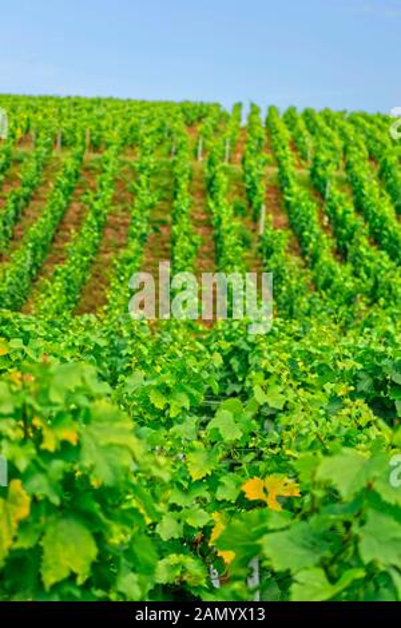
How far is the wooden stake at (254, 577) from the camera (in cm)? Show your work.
Endpoints: (254, 557), (256, 601)
Physical size ~ 21.3 cm
Apparent size = sqrt((256 - 254)**2 + (601 - 557)**2) = 44 px
Focal length ~ 860 px
Depth = focal length * physical size / apparent size = 860 * 21.3 / 44 = 416.3 cm
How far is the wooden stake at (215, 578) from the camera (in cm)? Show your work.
Endpoints: (211, 564), (217, 588)
Physical size ~ 13.3 cm
Apparent size = sqrt((217 - 211)**2 + (588 - 564)**2) = 25 px
Depth = focal length * physical size / apparent size = 860 * 13.3 / 25 = 457.5 cm
